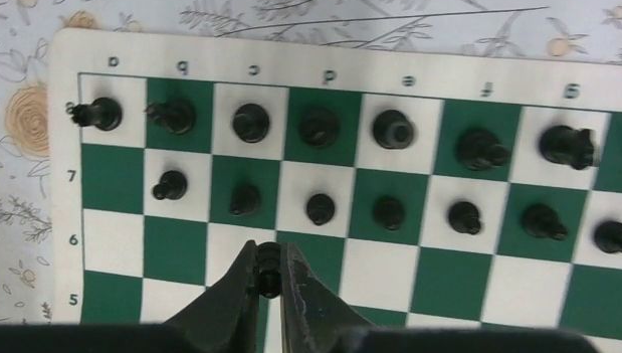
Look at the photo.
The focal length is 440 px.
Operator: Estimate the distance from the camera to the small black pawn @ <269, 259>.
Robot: 12.4 centimeters
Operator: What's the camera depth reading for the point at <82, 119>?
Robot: 19.9 centimeters
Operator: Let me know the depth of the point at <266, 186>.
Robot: 22.6 centimeters
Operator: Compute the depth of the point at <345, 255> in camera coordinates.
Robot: 22.9 centimeters
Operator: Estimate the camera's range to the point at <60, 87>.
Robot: 22.4 centimeters
